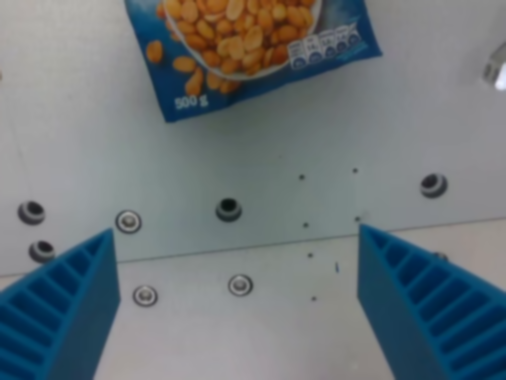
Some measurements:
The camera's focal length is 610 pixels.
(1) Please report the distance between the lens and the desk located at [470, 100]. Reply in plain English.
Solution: Roughly 40.2 centimetres from the viewpoint.
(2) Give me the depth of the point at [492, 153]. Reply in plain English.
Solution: Roughly 41.7 centimetres from the viewpoint.
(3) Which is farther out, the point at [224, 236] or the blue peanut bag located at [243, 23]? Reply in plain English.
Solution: The point at [224, 236], it's more distant.
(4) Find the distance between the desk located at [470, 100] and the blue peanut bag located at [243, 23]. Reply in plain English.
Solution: About 15.8 centimetres apart.
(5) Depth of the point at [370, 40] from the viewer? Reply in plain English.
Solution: Estimated at 36.7 centimetres.
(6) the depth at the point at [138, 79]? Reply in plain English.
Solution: Its depth is about 38.6 centimetres.
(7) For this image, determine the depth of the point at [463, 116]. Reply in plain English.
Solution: Around 40.6 centimetres.
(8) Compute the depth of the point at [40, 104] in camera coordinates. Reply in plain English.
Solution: The camera is 38.9 centimetres from the point at [40, 104].
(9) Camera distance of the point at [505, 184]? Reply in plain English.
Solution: It's about 42.6 centimetres away.
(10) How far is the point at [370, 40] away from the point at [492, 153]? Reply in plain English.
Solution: I get 12.0 centimetres.
